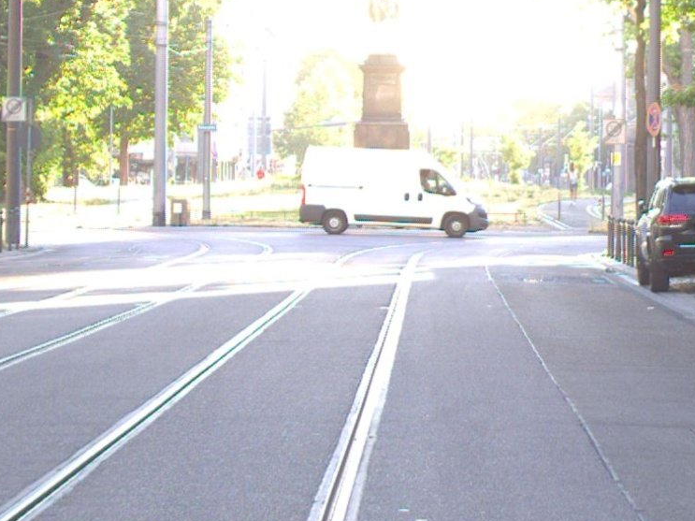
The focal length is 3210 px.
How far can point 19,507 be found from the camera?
15.0 m

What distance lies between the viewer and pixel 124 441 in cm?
1879

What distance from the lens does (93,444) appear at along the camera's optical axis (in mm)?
18634

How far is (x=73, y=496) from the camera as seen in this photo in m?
15.5

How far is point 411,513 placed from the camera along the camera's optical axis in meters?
14.8

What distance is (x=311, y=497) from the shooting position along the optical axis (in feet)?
51.6

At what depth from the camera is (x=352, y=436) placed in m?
19.5

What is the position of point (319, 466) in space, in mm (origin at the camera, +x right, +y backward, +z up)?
(-153, -17420, -1106)

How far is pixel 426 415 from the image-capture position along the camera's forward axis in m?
21.2

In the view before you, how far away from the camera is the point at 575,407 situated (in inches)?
880

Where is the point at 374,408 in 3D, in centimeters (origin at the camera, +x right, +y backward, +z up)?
(18, -2168, -99)
